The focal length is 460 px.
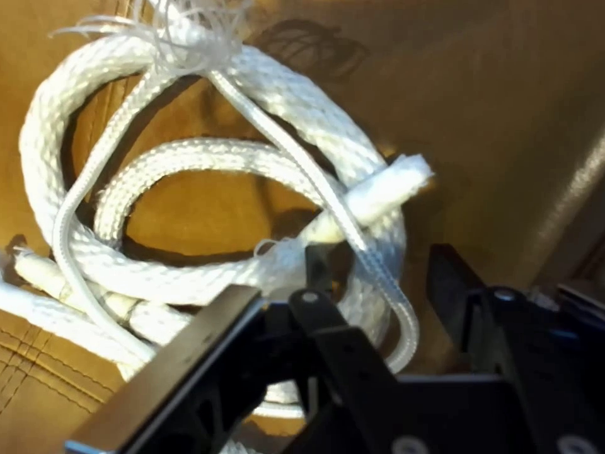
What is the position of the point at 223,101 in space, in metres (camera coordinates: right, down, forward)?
(-0.034, -0.053, 0.196)

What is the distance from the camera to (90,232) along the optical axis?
0.218 metres

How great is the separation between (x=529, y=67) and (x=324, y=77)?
2.93 inches

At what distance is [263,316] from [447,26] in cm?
12.6

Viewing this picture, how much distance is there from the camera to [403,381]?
0.092 m

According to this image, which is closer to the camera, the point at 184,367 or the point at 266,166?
the point at 184,367

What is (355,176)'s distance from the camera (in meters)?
0.168

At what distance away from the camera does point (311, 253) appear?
0.554ft

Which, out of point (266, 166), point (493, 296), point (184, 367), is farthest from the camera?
point (266, 166)

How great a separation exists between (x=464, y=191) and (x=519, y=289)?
46mm

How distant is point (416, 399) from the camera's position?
0.282 ft

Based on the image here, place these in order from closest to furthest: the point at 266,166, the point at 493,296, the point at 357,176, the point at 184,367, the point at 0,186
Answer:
the point at 184,367 < the point at 493,296 < the point at 357,176 < the point at 266,166 < the point at 0,186

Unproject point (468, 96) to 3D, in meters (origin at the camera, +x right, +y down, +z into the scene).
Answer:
(0.062, -0.049, 0.173)

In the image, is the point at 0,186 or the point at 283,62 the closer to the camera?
the point at 283,62

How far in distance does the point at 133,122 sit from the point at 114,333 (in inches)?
3.74

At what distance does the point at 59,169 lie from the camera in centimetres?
21.5

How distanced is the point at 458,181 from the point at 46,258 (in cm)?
19.1

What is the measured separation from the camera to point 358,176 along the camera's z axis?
0.167 meters

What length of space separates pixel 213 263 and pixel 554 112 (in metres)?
0.154

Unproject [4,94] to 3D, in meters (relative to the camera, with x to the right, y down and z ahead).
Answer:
(-0.138, -0.061, 0.213)

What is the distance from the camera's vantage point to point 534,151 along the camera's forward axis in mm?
173

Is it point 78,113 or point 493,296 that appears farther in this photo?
point 78,113

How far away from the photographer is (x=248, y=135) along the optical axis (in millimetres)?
198
